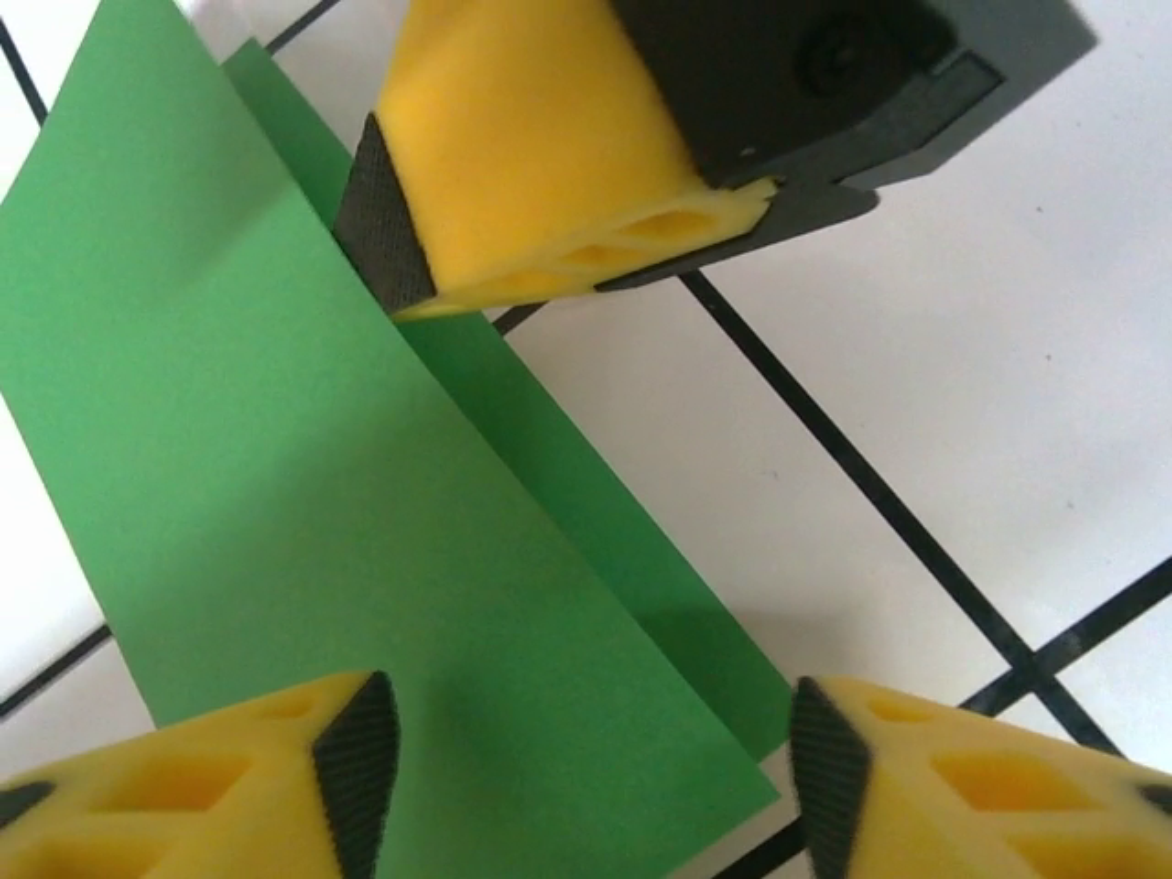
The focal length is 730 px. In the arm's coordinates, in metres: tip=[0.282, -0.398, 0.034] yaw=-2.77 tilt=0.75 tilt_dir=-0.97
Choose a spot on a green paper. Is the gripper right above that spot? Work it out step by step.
Green paper: at (286, 513)
Where the gripper would land: (593, 707)
Offset right in the image ≈ -0.048 m
Offset up in the image ≈ 0.026 m
Image right, in the arm's axes = (cos(yaw), sin(yaw)) = (cos(-2.77), sin(-2.77)) = (-0.932, -0.363)
Image up, in the arm's axes = (-sin(yaw), cos(yaw)) = (0.363, -0.932)
Move = offset right × image right + offset up × image up = -0.048 × (-0.932, -0.363) + 0.026 × (0.363, -0.932) = (0.054, -0.007) m
Target = tip + move = (0.282, -0.398) + (0.054, -0.007) = (0.336, -0.405) m
Distance to move = √(0.054² + (-0.007)²) = 0.054 m
Lined up (within 0.02 m)? 0.054 ≥ 0.02, so no
